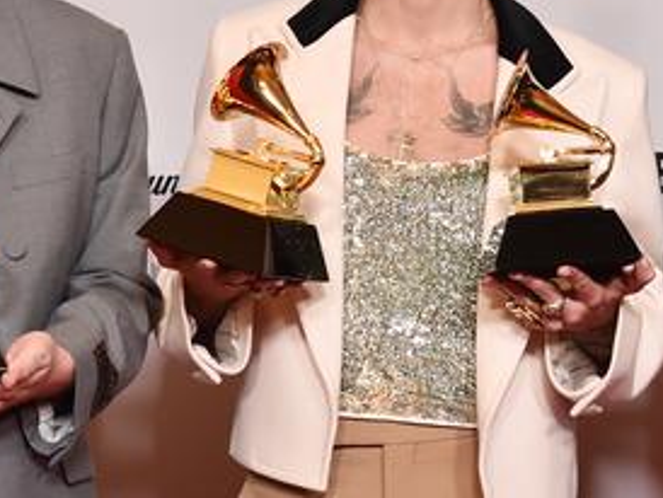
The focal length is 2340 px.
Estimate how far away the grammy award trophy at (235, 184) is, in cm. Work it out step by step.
Edge pixels: (267, 43), (267, 282)
Real size: about 28.2 cm
Size in the image = 282 - 43 = 239 px
Depth = focal length * real size / size in the image = 2340 * 28.2 / 239 = 276.1 cm
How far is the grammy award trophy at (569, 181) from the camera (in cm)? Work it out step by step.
Edge pixels: (525, 57), (522, 275)
Real size: about 25.9 cm
Size in the image = sqrt((525 - 522)^2 + (275 - 57)^2) = 218 px
Depth = focal length * real size / size in the image = 2340 * 25.9 / 218 = 278.0 cm
